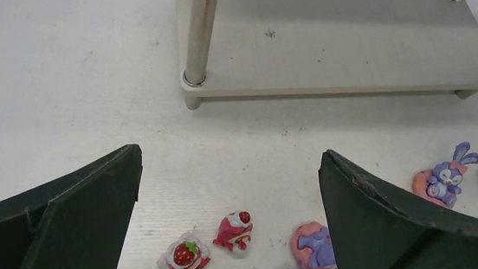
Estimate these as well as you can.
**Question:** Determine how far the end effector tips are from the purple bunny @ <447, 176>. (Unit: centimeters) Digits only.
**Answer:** 42.2

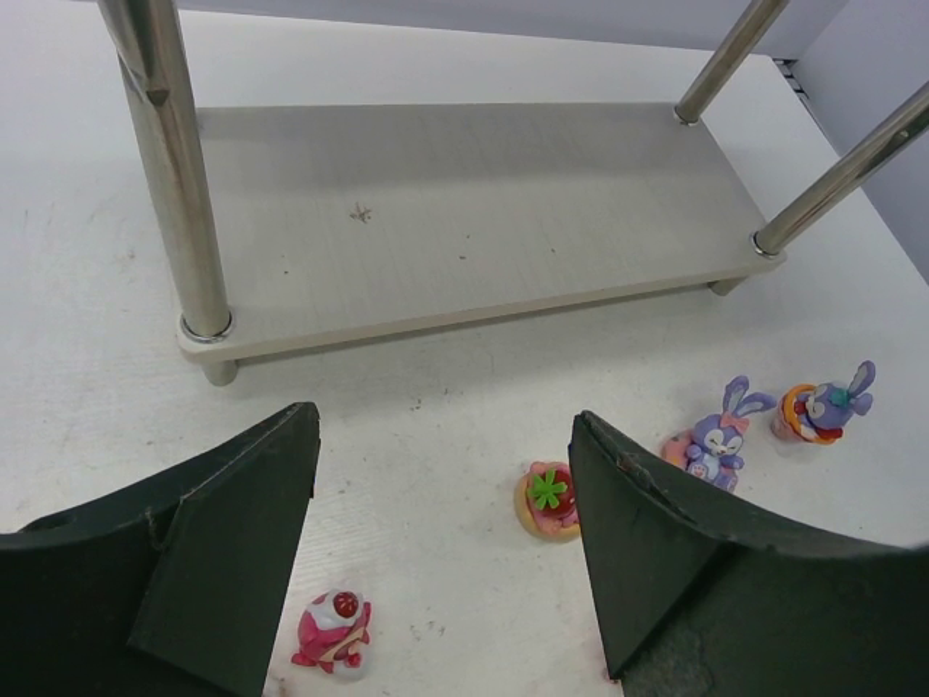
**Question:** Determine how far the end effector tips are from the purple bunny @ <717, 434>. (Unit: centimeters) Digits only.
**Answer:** 33.7

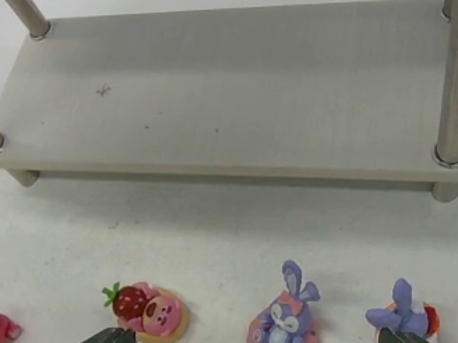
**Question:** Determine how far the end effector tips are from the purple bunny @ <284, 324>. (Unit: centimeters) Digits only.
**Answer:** 30.9

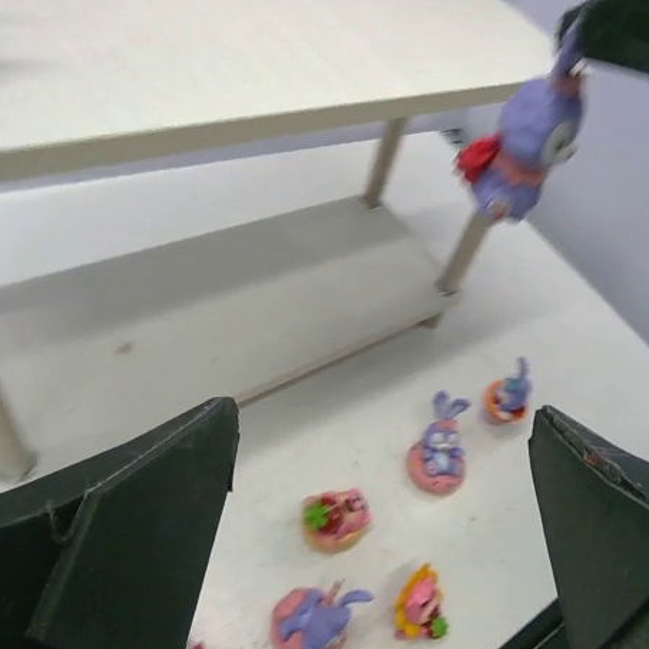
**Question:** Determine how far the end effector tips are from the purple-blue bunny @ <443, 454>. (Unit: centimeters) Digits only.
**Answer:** 43.6

